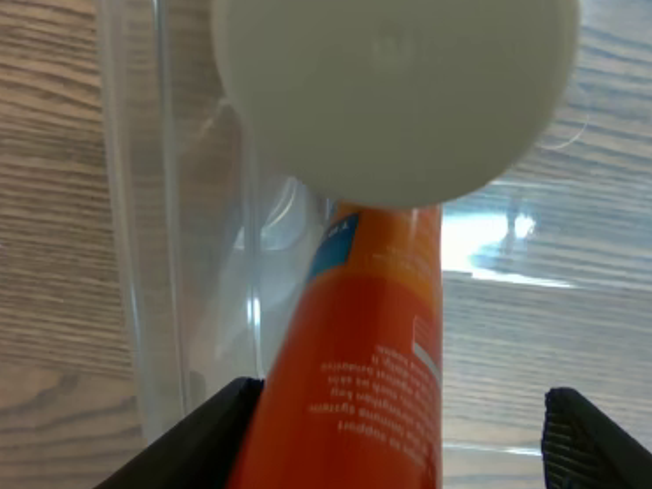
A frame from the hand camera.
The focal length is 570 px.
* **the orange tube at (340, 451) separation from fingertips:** 29 mm
